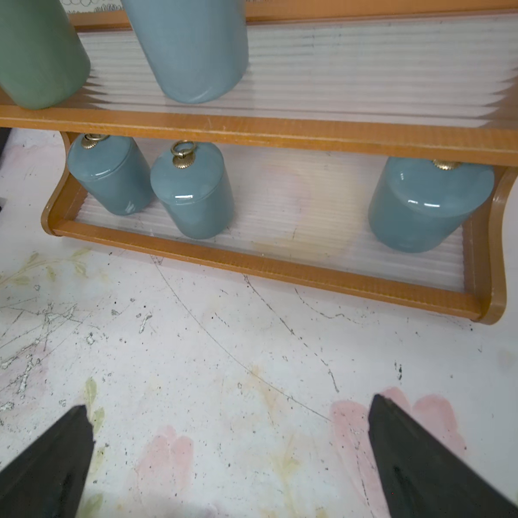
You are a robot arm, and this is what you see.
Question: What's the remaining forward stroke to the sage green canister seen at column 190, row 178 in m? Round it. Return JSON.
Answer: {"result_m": 0.20}

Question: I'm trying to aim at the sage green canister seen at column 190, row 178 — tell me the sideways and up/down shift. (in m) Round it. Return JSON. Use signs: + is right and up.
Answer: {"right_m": -0.04, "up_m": 0.03}

